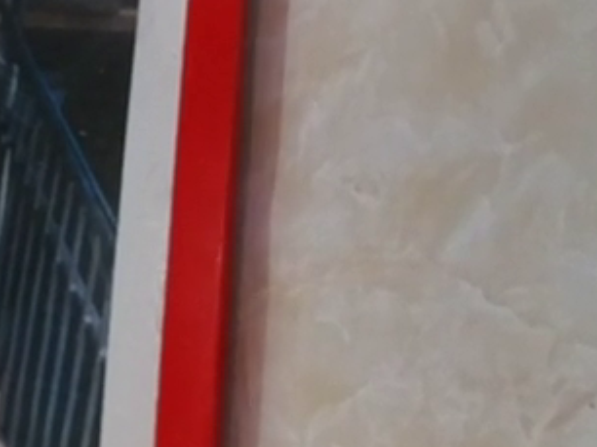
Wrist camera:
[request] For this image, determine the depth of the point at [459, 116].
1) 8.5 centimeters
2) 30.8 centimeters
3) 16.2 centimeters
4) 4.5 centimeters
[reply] 2
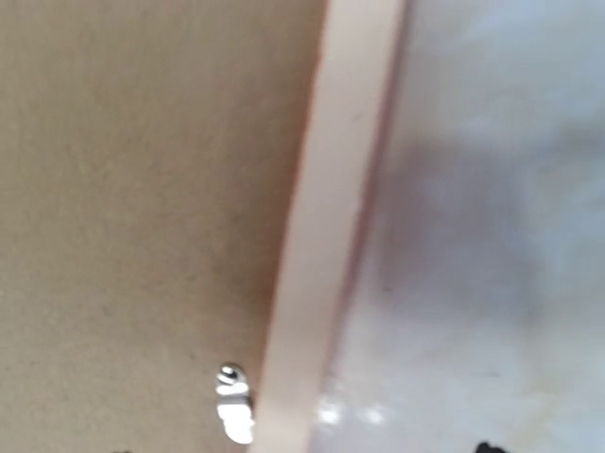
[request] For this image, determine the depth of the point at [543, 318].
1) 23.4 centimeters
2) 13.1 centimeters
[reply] 2
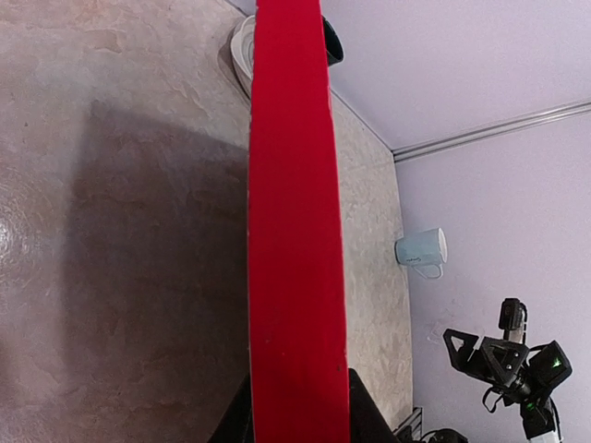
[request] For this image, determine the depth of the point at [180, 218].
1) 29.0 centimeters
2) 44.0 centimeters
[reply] 1
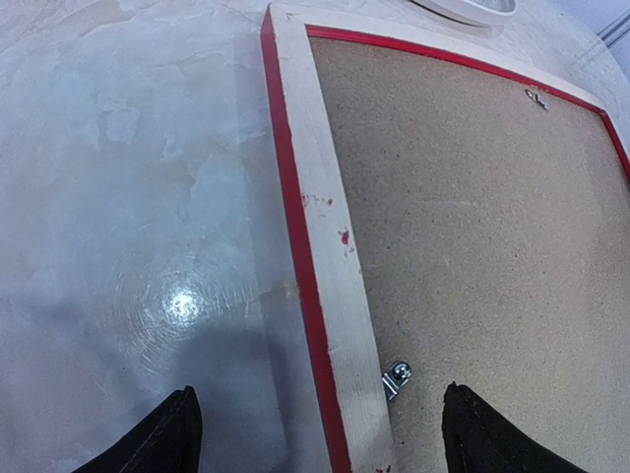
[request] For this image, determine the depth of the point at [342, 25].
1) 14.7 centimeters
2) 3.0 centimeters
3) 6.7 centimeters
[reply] 1
